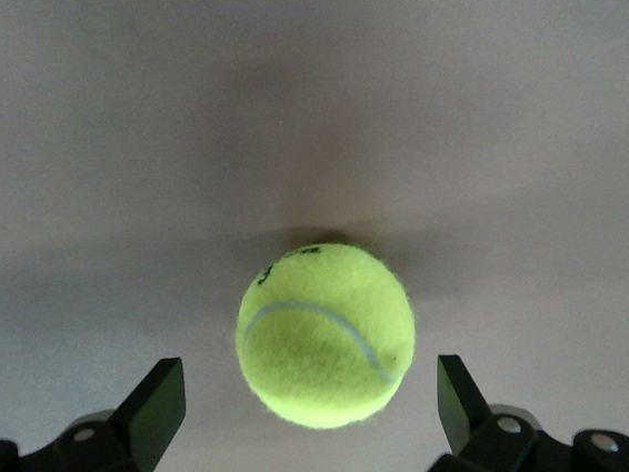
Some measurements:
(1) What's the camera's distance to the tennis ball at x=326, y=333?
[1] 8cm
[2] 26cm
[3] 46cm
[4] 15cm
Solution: 4
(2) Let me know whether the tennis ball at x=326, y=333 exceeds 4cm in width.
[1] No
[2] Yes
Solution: 2
